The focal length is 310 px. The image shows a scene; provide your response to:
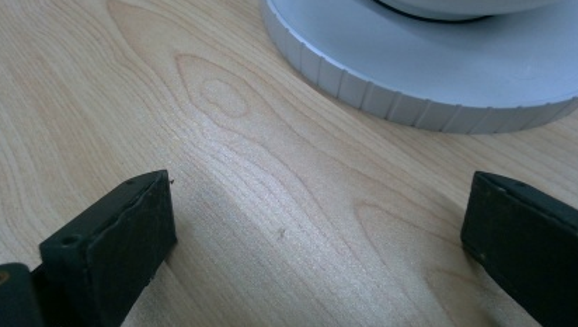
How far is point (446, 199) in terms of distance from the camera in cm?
10.1

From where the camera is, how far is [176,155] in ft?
0.36

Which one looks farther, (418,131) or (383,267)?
(418,131)

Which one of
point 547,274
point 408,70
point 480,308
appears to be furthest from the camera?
point 408,70

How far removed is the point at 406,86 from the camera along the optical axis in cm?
10.5

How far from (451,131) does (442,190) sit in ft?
0.08

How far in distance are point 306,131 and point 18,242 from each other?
0.10 metres

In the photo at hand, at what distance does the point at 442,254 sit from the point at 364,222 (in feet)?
0.08

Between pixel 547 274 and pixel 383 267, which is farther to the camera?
pixel 383 267

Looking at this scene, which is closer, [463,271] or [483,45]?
[463,271]

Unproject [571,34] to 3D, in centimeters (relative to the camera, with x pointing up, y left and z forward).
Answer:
(5.1, -11.1, 11.9)

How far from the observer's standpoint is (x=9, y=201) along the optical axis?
0.10 meters

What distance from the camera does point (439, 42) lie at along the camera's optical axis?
0.12 m

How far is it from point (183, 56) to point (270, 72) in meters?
0.04

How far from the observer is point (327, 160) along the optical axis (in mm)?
108

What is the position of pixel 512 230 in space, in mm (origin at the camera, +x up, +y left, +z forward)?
(-15, -50, 68)

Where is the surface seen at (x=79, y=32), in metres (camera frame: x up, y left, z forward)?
(0.060, 0.097, 0.140)

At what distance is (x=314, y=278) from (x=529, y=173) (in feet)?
0.27

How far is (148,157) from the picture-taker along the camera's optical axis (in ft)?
0.36

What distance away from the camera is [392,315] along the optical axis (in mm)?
85

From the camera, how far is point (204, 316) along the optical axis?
86 millimetres

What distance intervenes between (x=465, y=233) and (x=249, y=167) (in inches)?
2.84

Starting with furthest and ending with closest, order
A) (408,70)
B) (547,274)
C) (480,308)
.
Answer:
(408,70)
(480,308)
(547,274)
